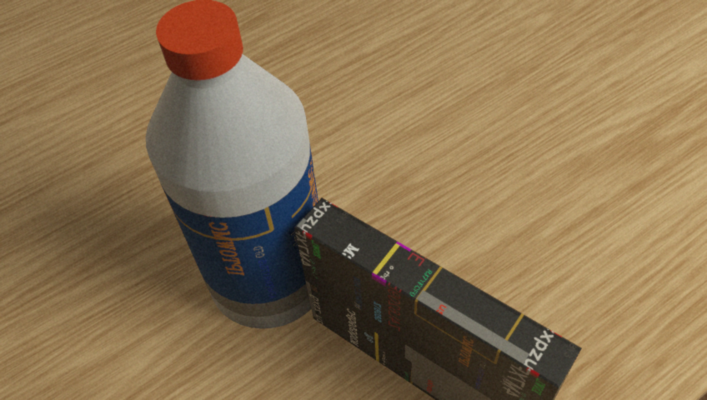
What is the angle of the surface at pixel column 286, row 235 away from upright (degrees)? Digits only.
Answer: 0
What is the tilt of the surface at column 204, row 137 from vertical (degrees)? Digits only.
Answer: 31
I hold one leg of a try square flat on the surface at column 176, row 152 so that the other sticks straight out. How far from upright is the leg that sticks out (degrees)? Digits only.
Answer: 59
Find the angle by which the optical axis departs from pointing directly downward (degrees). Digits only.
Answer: 36
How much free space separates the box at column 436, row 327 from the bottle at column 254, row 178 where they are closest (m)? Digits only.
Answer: 0.005
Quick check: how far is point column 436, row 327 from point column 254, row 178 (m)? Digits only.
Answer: 0.098
